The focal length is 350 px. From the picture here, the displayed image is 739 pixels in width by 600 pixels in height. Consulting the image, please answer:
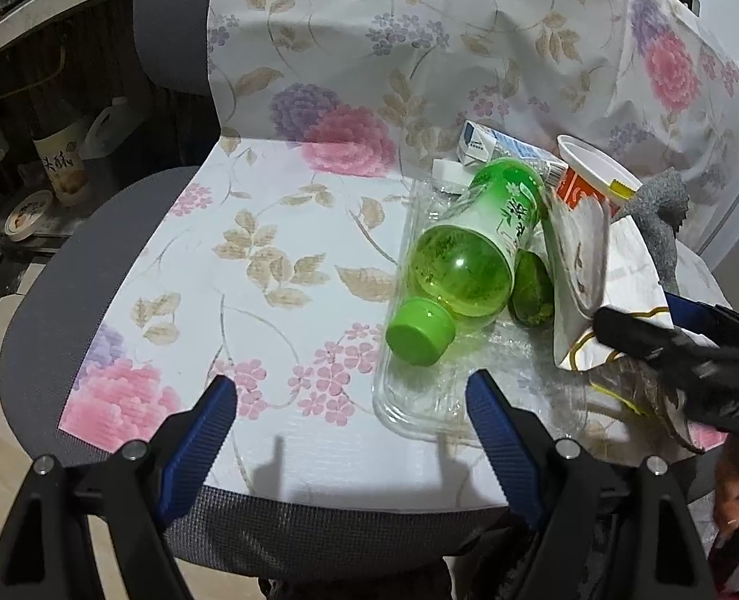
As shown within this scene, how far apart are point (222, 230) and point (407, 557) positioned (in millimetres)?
283

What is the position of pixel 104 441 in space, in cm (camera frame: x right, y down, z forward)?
(-16.1, 8.9, 15.5)

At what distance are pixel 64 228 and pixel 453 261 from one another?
43.00 inches

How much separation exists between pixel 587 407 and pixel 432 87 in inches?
12.52

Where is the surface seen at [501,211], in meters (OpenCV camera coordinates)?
(0.086, -0.056, 0.210)

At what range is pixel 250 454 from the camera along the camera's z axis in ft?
0.570

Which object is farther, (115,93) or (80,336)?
(115,93)

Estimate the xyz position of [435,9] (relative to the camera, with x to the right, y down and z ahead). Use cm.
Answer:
(6.7, -27.1, 23.9)

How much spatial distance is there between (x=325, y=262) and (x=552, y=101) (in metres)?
0.311

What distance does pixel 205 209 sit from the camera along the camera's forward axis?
29.8 cm

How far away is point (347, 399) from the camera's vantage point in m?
0.199

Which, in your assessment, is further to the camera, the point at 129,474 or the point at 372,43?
the point at 372,43

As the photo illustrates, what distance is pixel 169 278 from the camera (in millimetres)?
241

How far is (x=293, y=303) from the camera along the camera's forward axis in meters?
0.242

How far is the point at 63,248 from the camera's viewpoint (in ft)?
0.785

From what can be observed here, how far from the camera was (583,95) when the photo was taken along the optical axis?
0.292m

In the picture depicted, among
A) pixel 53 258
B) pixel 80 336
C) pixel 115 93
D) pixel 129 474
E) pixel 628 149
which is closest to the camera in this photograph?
pixel 129 474

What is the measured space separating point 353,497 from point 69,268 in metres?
0.300

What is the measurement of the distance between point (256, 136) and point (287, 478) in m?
0.367

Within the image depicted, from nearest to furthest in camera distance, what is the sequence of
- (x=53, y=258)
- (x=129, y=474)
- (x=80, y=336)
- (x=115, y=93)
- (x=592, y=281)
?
(x=129, y=474) → (x=592, y=281) → (x=80, y=336) → (x=53, y=258) → (x=115, y=93)

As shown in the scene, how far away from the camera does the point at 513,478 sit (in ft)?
0.243

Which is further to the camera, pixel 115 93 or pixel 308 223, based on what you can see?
pixel 115 93

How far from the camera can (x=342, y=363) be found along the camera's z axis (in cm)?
21.5
